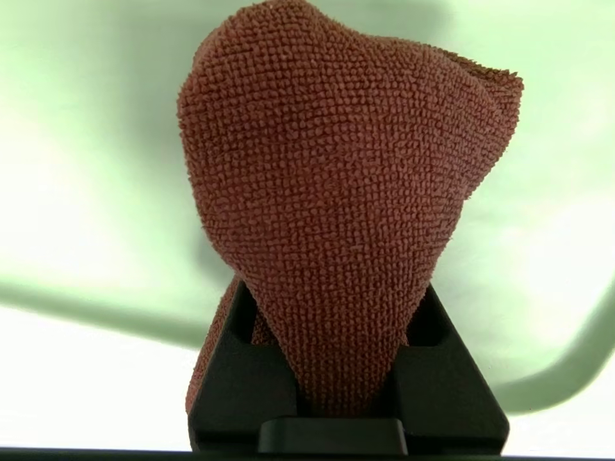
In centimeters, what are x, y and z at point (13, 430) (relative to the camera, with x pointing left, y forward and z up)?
(18.3, 24.7, -12.5)

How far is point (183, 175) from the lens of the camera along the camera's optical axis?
0.165 m

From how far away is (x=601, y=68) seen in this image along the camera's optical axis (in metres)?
0.138

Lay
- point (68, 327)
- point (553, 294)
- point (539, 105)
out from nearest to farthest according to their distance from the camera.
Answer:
point (539, 105)
point (553, 294)
point (68, 327)

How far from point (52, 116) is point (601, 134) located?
7.92 inches

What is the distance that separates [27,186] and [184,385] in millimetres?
123

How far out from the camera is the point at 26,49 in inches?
5.92

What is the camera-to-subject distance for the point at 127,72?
0.151 meters

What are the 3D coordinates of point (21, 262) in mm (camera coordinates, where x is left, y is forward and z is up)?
(135, 189, -15)

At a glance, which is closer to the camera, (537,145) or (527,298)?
(537,145)

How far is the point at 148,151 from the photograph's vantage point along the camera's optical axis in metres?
0.162

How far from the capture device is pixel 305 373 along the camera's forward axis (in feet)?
0.268

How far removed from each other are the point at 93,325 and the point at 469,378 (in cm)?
18.3

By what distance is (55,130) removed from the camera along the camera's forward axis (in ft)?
0.531

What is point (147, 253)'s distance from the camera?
0.595 ft

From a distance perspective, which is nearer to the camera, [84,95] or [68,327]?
[84,95]

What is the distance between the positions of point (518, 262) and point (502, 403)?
0.241 ft

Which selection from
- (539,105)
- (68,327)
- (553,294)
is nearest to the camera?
(539,105)

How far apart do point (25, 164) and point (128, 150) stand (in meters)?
0.048

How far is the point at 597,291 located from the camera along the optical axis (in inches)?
6.69

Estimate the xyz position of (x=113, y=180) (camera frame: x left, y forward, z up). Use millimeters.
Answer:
(80, 168, 20)

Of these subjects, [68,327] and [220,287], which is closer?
[220,287]

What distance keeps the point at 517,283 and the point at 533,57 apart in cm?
8.5
